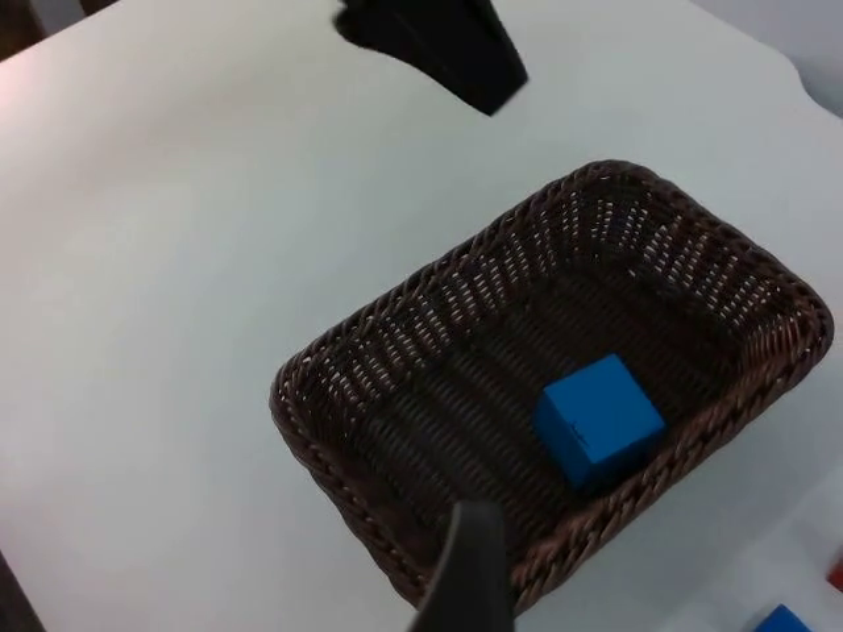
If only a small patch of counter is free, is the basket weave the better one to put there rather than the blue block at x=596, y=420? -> no
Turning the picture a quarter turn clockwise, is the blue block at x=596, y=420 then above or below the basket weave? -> below
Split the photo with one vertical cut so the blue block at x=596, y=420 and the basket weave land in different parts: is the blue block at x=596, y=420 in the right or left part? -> right
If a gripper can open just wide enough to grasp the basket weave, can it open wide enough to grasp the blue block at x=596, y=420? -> yes
